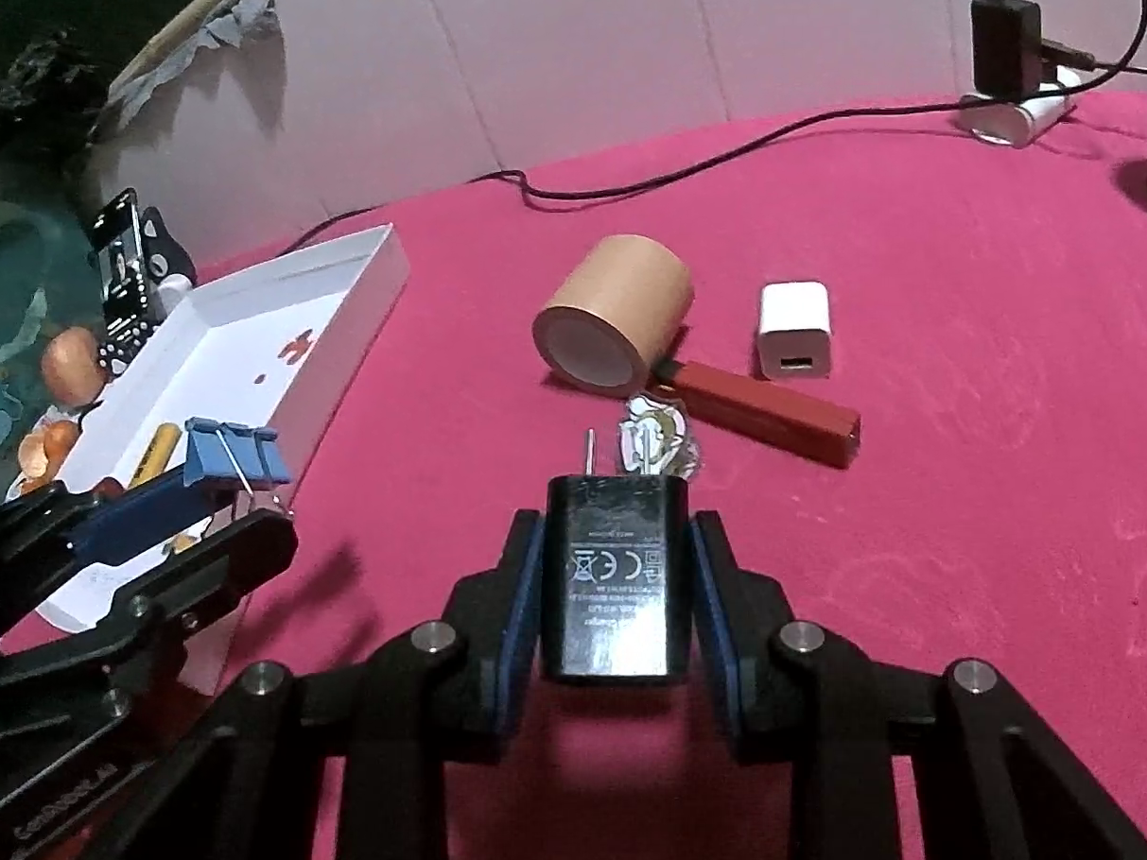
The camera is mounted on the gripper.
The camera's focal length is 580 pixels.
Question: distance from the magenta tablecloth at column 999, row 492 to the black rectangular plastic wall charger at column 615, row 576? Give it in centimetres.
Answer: Estimated: 13.3 centimetres.

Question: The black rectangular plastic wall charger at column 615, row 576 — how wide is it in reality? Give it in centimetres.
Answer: Probably around 2.8 centimetres.

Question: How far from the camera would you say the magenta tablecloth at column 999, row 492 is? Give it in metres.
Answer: The depth is 0.154 metres.

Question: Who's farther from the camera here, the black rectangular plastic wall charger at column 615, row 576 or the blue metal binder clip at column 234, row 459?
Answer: That would be the blue metal binder clip.

